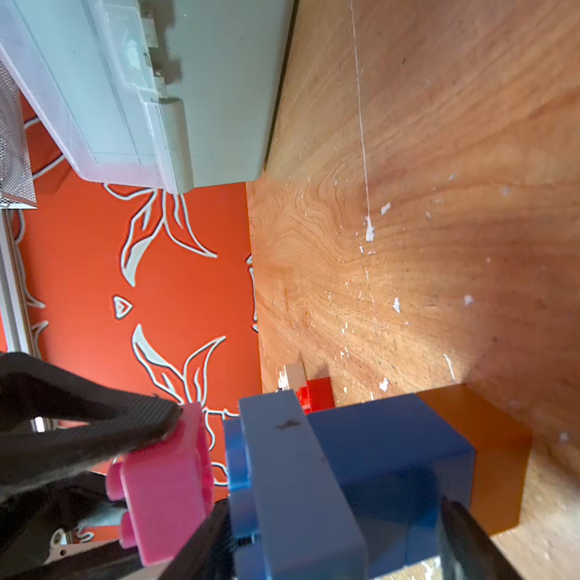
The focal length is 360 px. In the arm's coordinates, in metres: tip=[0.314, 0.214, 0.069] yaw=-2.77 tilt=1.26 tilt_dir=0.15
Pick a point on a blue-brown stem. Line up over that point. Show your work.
Blue-brown stem: pixel (389, 467)
Where the gripper would land: (508, 479)
Offset right in the picture ~ 0.005 m (measured in the arm's xy plane; from this camera angle, the point appears left of the landing spot)
Offset up in the picture ~ 0.016 m
Picture right, in the arm's axes = (cos(yaw), sin(yaw)) = (cos(-2.77), sin(-2.77)) = (-0.932, -0.363)
Picture up, in the arm's axes = (-sin(yaw), cos(yaw)) = (0.363, -0.932)
Move = offset right * picture right + offset up * picture up = 0.005 * (-0.932, -0.363) + 0.016 * (0.363, -0.932) = (0.001, -0.017) m
Goal = tip + move = (0.314, 0.214) + (0.001, -0.017) = (0.315, 0.197) m
Length of the move = sqrt(0.001**2 + (-0.017)**2) = 0.017 m
Already lined up (within 0.02 m)? 0.017 < 0.02, so yes
